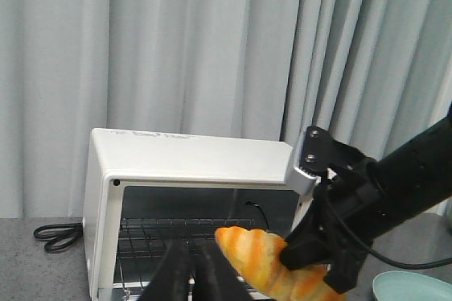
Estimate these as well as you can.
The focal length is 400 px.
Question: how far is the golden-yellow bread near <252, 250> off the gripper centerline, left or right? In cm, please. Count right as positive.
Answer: +6.5

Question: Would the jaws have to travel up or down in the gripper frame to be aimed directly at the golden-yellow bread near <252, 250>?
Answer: down

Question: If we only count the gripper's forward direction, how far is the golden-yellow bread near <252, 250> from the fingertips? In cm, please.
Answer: 26.2

